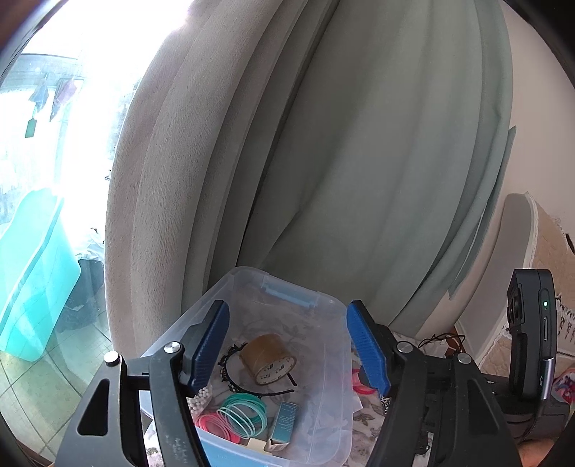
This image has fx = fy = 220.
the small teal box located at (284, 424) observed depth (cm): 23.7
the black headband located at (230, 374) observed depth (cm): 34.2
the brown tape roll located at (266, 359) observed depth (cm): 32.0
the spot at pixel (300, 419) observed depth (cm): 25.1
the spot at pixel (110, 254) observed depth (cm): 17.8
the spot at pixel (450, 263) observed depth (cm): 46.1
